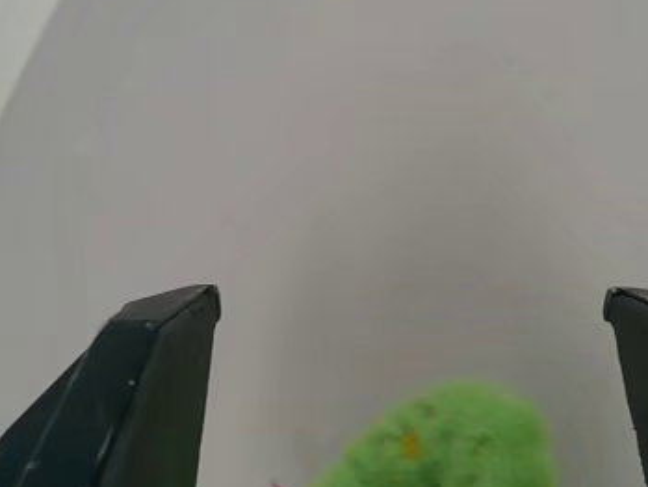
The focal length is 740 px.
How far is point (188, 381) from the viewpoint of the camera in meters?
0.09

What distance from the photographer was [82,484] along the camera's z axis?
0.06 m

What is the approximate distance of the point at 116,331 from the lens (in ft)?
0.26

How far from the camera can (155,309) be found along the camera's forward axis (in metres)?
0.09

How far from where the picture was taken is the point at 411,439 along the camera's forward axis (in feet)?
0.58

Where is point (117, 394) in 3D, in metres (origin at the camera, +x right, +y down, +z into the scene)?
(-0.019, 0.014, 0.068)

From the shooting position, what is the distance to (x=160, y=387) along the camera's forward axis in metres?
0.07

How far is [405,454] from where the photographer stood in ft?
0.58

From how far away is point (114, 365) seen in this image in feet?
0.24

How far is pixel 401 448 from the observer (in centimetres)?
17.8

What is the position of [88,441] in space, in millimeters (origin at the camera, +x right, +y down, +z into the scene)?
(-20, 17, 64)
